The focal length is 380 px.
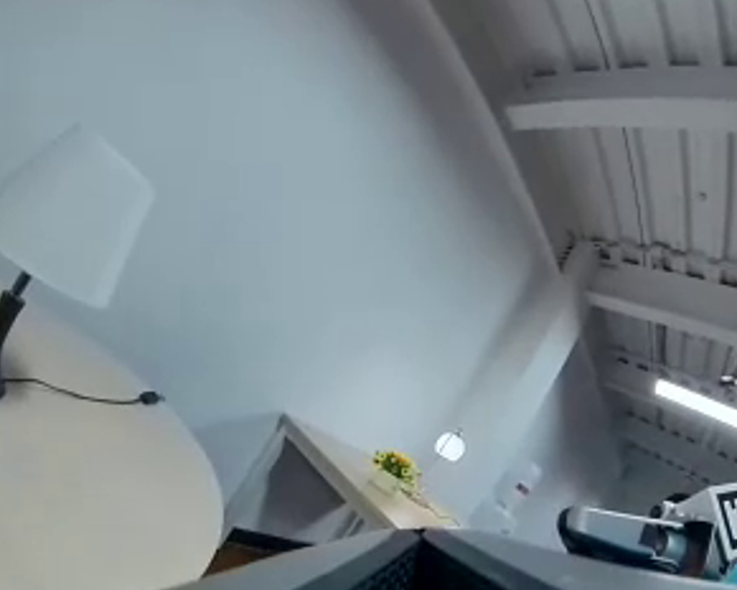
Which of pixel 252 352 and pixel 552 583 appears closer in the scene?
pixel 552 583

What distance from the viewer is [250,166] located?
1.588 meters

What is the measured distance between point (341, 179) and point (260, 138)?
42.8 centimetres

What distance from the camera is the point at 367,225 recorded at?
1948 millimetres

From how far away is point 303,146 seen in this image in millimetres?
1714

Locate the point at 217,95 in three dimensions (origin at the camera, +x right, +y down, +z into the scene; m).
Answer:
(-0.615, -0.836, 1.472)

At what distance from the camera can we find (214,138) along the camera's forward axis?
1.489 meters

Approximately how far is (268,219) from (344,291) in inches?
20.14

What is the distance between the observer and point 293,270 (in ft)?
5.744

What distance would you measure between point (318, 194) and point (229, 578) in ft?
5.922

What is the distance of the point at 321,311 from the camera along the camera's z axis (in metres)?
1.853

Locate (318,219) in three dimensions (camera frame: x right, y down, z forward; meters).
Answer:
(-0.231, -0.355, 1.797)

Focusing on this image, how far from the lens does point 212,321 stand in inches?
61.51

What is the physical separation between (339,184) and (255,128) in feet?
1.519

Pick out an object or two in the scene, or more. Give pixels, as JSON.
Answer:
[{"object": "lamp", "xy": [74, 212]}]

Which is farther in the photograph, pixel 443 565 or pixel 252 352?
pixel 252 352

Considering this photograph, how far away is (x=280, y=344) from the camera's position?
1755 mm
